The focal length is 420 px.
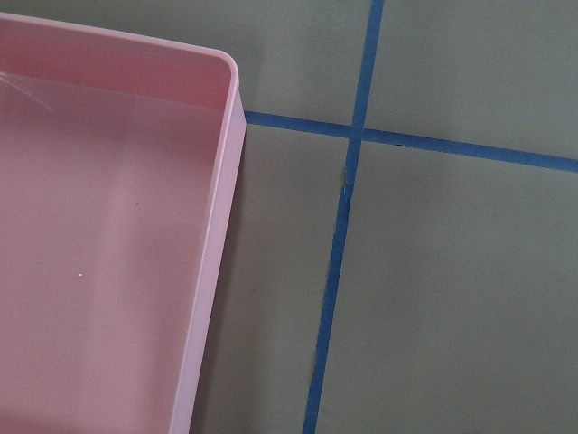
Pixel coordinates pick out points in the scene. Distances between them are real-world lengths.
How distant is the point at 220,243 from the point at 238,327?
0.07m

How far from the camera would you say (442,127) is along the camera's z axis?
33.9 cm

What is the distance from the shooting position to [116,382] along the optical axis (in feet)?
1.12

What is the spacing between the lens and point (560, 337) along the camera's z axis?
1.088ft

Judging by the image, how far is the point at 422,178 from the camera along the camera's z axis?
1.110 feet

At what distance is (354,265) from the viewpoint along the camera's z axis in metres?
0.34

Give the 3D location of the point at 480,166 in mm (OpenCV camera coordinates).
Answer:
(154, -39, 337)

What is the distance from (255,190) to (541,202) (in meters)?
0.23

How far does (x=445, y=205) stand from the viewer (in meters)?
0.34

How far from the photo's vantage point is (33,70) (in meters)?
0.33

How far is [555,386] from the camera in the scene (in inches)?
13.03

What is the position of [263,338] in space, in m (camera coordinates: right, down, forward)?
(-0.022, 0.100, 0.341)

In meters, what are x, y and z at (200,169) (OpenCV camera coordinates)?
(-0.073, -0.038, 0.343)

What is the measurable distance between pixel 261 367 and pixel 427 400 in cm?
13.6

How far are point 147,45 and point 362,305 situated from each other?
0.24 m

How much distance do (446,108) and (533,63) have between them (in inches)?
3.10

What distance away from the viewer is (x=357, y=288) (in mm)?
339

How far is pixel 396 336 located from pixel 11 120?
14.40 inches
